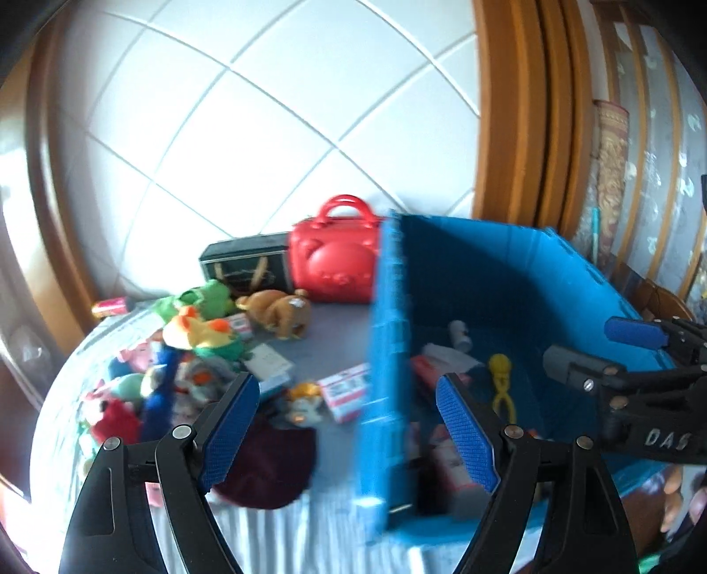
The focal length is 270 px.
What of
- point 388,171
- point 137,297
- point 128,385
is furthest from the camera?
point 137,297

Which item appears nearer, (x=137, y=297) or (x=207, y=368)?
(x=207, y=368)

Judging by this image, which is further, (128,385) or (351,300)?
(351,300)

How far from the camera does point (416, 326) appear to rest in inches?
27.13

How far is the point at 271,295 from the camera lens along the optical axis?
0.67m

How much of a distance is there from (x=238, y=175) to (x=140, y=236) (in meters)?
0.42

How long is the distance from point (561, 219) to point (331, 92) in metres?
0.90

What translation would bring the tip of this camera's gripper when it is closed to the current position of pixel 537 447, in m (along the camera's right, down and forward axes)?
(0.057, 0.010, -0.072)

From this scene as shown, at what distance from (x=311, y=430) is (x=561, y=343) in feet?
1.68

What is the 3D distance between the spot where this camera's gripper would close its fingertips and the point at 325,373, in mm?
463

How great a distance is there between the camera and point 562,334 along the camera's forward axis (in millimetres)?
420

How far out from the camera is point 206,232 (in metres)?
0.77

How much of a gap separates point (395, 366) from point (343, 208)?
0.60 m

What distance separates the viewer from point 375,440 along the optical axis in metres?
0.16

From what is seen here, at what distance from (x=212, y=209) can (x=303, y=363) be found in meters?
0.55

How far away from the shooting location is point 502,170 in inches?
26.00

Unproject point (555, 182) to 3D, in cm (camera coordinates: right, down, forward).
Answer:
(68.2, -39.3, 64.5)

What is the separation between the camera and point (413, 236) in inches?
22.55

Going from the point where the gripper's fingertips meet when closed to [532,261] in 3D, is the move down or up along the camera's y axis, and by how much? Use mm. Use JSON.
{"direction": "up", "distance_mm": 132}

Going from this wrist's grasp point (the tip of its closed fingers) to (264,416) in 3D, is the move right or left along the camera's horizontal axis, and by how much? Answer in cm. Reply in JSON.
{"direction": "left", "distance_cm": 15.8}

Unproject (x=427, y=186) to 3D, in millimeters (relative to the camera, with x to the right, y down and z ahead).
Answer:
(250, -362, 784)

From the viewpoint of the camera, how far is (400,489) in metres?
0.13

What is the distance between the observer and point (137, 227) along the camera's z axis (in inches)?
27.64

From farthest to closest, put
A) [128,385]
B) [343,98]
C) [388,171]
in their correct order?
[388,171], [343,98], [128,385]

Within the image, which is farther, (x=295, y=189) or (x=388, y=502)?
(x=295, y=189)

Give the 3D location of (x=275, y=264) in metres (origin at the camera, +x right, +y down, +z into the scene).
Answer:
(-0.204, -0.103, 0.732)

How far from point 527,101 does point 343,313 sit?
0.85 meters
